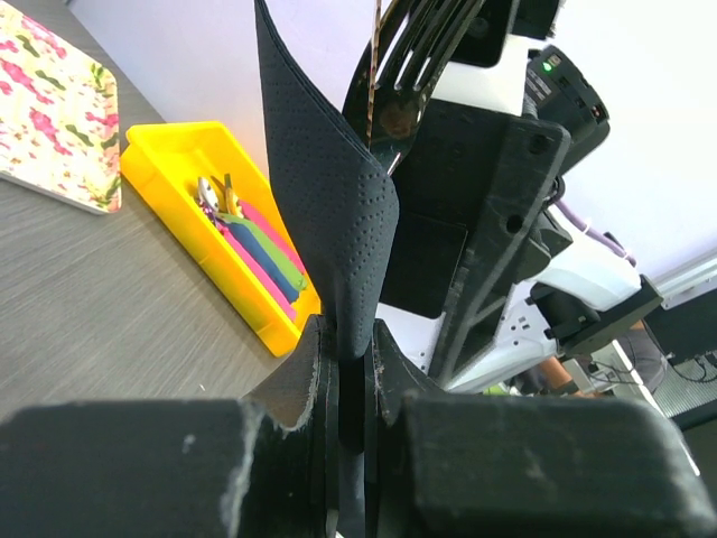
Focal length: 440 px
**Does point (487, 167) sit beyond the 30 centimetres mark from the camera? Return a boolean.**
False

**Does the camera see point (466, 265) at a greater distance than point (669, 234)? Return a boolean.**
False

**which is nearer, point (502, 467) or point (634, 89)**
The nearer one is point (502, 467).

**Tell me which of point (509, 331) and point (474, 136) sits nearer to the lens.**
The closer one is point (474, 136).

